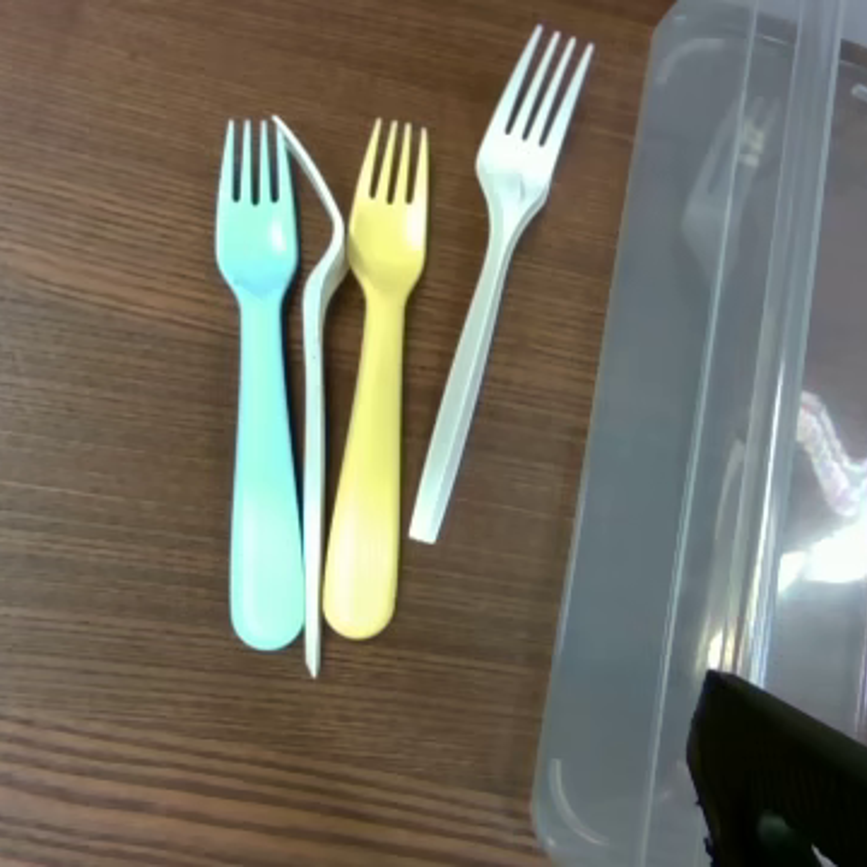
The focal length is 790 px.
Question: If a robot misplaced the yellow fork at (386, 227) onto the thin white fork at (521, 145)'s location, which direction in the image fixes it, right or left?
Answer: left

Question: To swap the places of the blue fork at (258, 215) and the thin white fork at (521, 145), which way in the image must the thin white fork at (521, 145) move, left or right?
Answer: left

Question: If someone blew on the blue fork at (258, 215) from the side facing away from the middle of the photo, which way would it drift in the image, left or right?
Answer: right

